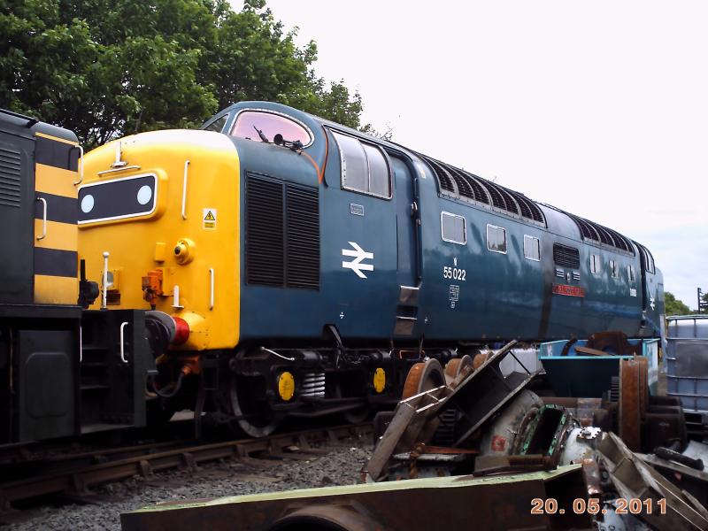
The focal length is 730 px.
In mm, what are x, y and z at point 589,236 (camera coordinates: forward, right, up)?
(16609, 5402, 659)

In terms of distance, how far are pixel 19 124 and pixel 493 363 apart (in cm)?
399

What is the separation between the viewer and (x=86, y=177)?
8344mm

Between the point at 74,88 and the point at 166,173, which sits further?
the point at 74,88

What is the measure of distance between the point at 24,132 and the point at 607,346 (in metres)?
9.11

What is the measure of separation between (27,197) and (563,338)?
11.5 meters

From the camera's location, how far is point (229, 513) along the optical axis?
333cm

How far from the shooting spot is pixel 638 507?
3.26 m

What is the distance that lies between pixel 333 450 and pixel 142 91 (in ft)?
29.1

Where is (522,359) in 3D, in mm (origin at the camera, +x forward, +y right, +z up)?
(11391, 2648, -1480)

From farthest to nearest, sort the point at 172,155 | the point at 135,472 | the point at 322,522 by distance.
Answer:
the point at 172,155
the point at 135,472
the point at 322,522

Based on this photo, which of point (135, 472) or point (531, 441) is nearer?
point (531, 441)

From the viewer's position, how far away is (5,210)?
17.5 feet

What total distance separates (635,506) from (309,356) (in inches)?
205

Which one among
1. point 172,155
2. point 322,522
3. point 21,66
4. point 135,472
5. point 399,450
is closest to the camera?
point 322,522

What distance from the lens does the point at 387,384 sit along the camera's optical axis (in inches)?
380

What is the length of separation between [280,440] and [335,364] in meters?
1.09

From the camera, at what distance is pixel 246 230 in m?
7.63

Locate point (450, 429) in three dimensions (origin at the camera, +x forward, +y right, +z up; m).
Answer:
(5.48, 0.73, -1.24)

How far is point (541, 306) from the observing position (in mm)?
13406

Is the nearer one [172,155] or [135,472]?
[135,472]

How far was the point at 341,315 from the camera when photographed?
867 cm

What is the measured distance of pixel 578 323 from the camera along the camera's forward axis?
15117 mm
